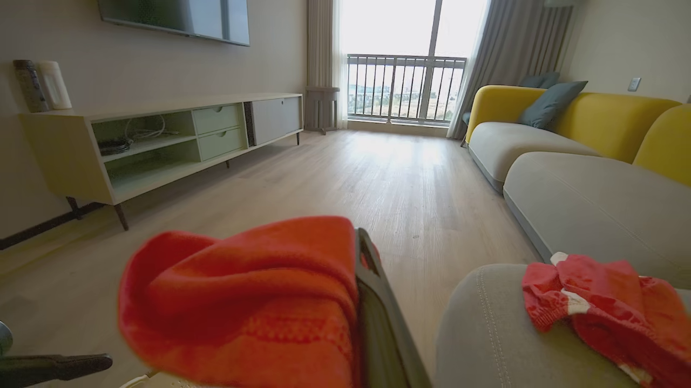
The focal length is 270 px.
[request] Is the point at 491,320 nearer to the camera than the point at 584,186, or the other way round?
[reply] The point at 491,320.
[request] Is the point at 266,122 nearer to the camera than the point at 296,58, or the other way round?
[reply] The point at 266,122.
[request] Is the point at 498,174 nearer to the camera than the point at 397,288, or the other way round?
[reply] The point at 397,288.
[request] What distance is there between the point at 266,122 and the point at 397,288?
[reply] 1.63 m.
[request] What is the depth value of the point at 596,57?
[reply] 2.19 m.
